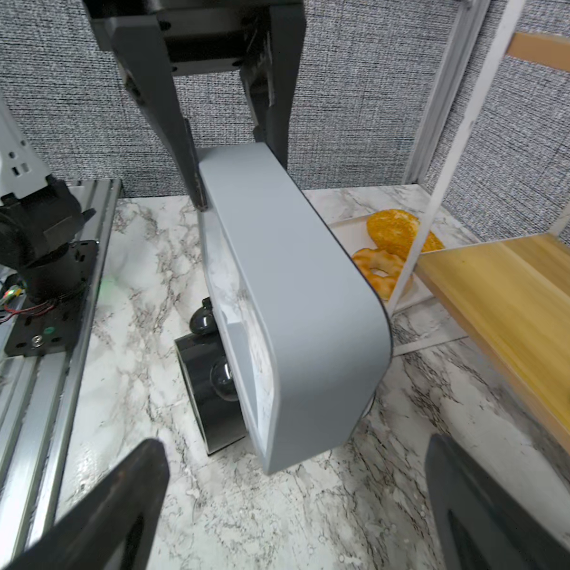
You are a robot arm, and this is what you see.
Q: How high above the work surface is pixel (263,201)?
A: It's 281 mm up.
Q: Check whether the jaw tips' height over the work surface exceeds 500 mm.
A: No
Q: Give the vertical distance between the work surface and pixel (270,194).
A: It's 282 mm up.
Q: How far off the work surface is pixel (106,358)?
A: Its height is 0 mm.
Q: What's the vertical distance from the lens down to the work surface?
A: The camera is at 349 mm.
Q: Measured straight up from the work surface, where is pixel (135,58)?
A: It's 318 mm up.
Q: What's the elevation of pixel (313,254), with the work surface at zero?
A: It's 280 mm up.
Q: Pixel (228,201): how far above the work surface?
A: Its height is 280 mm.
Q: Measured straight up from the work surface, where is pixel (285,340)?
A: Its height is 274 mm.
